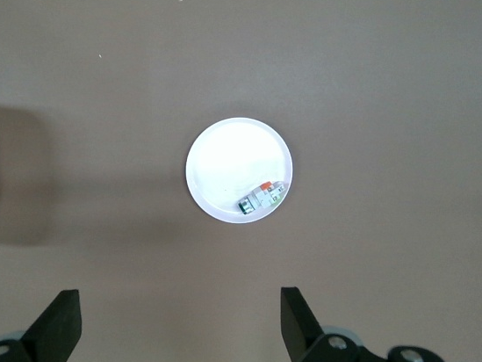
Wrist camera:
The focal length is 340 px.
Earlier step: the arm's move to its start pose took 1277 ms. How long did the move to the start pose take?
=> 1277 ms
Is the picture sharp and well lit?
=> It is evenly lit and fairly clear, though the white surface is very bright and soft shadows fall on the left.
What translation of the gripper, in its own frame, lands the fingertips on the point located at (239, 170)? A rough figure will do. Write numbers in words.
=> Eight centimetres to the right / one centimetre up / forty-four centimetres forward.
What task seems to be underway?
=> The robot may be picking up a small toy-like vehicle from a plate or have just placed it there.
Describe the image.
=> A small toy-like vehicle, mostly white with orange and green parts, sits on a round white plate on a plain grey-brown surface, with dark gripper parts at the bottom edge.
